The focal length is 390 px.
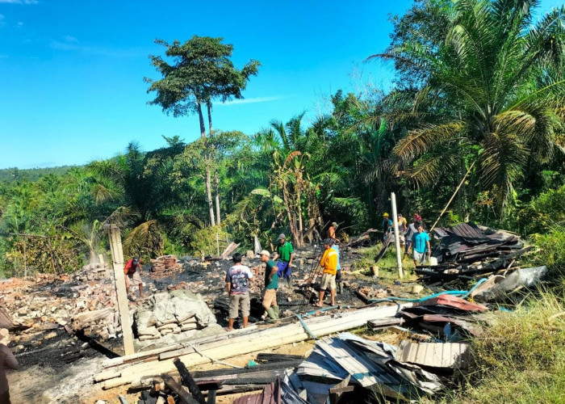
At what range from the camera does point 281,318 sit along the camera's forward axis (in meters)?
7.89

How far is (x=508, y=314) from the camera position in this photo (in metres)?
4.80

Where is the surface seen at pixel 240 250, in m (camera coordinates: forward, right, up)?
(20.80, -2.27, -2.61)

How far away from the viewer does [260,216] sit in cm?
2228

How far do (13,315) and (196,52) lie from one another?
1739 cm

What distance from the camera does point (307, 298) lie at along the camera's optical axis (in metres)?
9.53

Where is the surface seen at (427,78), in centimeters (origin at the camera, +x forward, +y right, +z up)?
(1366, 509, 432)

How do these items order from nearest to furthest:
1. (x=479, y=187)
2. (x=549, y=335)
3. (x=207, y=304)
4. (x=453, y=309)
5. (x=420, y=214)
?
(x=549, y=335) → (x=453, y=309) → (x=207, y=304) → (x=479, y=187) → (x=420, y=214)

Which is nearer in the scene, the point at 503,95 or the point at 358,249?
the point at 503,95

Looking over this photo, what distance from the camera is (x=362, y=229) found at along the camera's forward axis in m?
19.2

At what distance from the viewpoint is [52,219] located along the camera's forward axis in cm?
2541

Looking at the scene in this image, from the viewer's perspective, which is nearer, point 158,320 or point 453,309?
point 453,309

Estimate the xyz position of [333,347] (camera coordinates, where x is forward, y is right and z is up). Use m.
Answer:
(5.12, 0.68, -1.92)

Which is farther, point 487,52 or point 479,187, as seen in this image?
point 479,187

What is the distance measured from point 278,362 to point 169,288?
704 cm

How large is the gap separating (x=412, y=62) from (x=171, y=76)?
610 inches

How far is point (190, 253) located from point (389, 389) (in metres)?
18.1

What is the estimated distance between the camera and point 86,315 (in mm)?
9055

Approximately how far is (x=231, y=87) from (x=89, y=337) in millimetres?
18621

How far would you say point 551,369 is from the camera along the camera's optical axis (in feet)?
12.1

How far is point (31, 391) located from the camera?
6340mm

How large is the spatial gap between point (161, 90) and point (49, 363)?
18329 mm

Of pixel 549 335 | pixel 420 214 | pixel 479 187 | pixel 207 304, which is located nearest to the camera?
pixel 549 335
